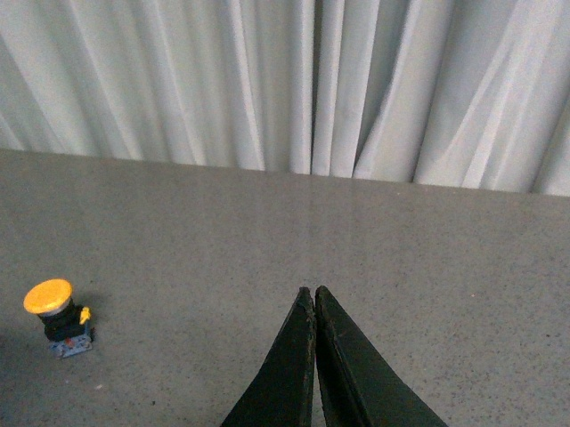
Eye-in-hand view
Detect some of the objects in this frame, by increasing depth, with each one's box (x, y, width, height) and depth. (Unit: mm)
yellow and black toy: [23, 278, 70, 81], 316 mm
white curtain: [0, 0, 570, 195], 470 mm

